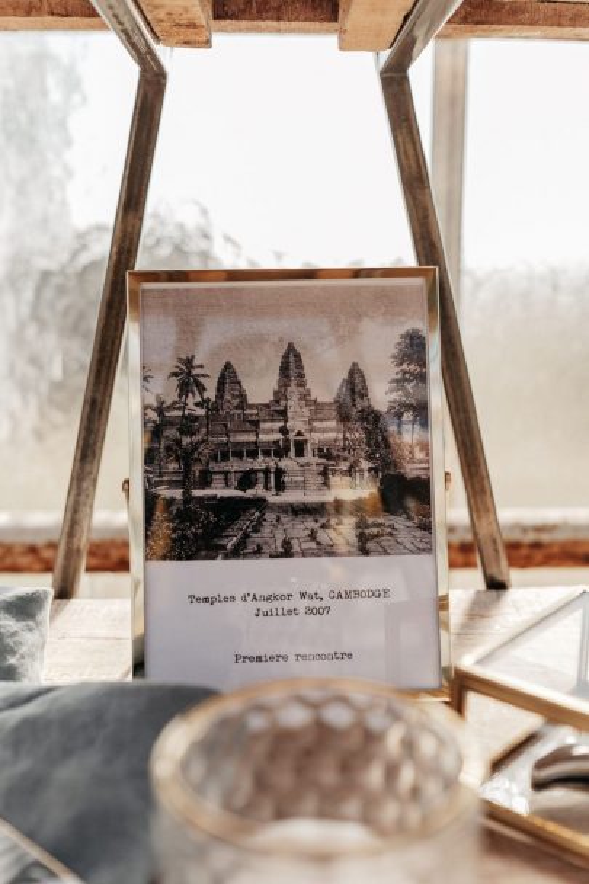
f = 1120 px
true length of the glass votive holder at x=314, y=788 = 9.7 centimeters
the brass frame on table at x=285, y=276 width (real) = 15.9 centimeters
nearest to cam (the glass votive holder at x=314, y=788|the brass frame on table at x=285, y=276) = The glass votive holder
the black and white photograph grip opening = 12.0 centimeters
